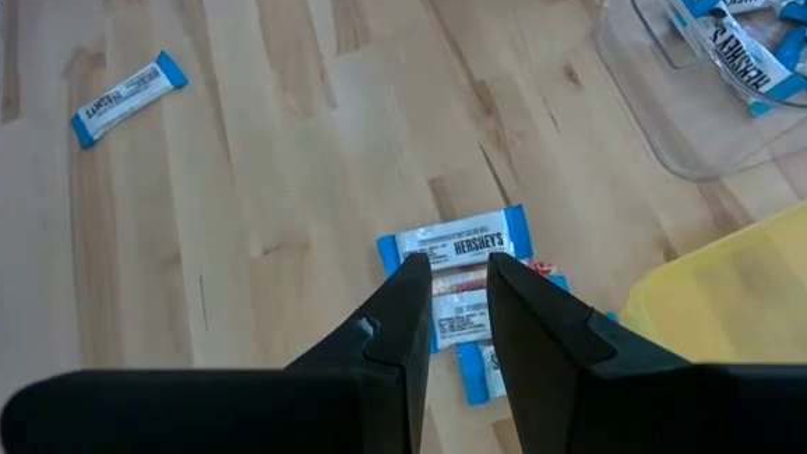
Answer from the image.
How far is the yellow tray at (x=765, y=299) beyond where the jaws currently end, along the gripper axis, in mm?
The yellow tray at (x=765, y=299): 133 mm.
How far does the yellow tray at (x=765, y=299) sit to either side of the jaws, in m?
Maybe 0.189 m right.
